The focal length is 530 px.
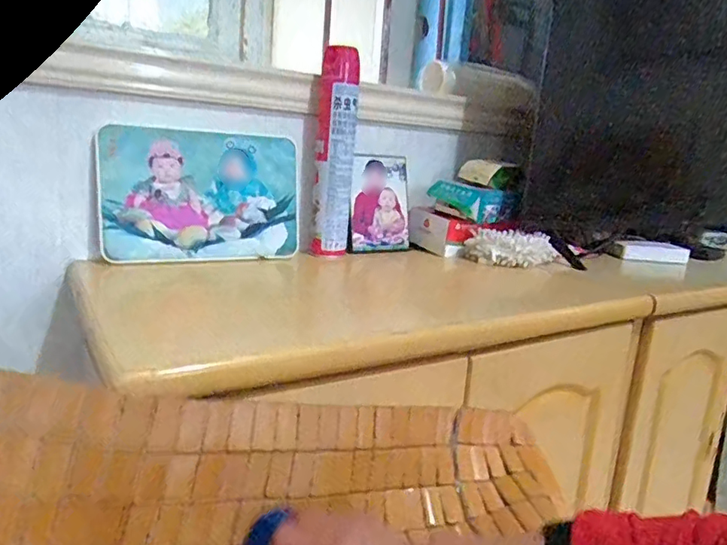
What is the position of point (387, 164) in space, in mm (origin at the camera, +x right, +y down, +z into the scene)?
(46, -203, 1003)

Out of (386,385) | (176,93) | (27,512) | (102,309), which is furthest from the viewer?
(176,93)

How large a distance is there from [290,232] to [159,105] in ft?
0.91

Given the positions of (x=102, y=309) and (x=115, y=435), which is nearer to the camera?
(x=115, y=435)

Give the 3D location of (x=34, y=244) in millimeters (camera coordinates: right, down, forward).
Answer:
(-460, -40, 748)

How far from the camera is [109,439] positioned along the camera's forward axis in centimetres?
38.8

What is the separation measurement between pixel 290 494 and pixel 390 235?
618 mm

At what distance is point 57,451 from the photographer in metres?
0.38

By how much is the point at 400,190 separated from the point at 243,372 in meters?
0.65

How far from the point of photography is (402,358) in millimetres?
555

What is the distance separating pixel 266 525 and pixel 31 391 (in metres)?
0.21

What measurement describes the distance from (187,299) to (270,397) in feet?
1.27

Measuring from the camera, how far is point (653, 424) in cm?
103.4

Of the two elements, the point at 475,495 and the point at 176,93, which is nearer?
the point at 475,495

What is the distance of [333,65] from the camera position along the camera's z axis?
84.1 centimetres

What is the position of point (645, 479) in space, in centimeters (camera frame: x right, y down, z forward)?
(57.9, 42.6, 109.8)

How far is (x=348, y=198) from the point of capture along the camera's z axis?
35.87 inches

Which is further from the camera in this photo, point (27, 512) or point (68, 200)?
point (68, 200)

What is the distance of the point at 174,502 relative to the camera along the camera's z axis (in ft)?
1.37

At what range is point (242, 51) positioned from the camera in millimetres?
919

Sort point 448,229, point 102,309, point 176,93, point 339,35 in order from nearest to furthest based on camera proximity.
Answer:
point 102,309
point 176,93
point 448,229
point 339,35

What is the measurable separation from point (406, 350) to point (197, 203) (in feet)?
1.42

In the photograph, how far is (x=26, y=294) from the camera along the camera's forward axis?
29.37 inches
